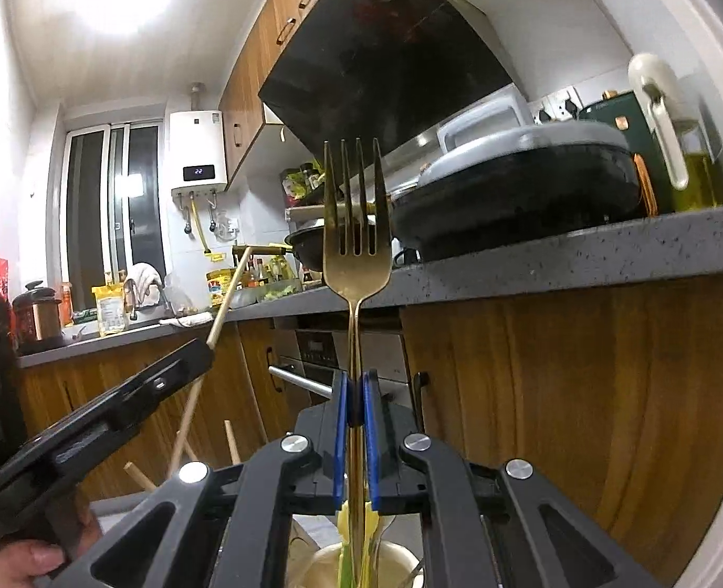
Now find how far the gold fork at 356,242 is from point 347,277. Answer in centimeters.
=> 1.6 centimetres
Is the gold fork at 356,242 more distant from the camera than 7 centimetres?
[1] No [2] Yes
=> 2
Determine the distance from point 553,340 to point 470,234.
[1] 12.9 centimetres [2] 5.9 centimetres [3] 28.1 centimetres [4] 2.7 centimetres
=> 1
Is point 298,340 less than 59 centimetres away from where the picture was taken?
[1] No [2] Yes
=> 1
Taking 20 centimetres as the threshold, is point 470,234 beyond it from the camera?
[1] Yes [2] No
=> 1
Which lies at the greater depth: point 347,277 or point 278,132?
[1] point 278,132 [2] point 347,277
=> 1
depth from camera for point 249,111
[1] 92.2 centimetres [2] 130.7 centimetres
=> 2
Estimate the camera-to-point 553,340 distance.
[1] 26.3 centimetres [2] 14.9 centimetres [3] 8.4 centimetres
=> 1
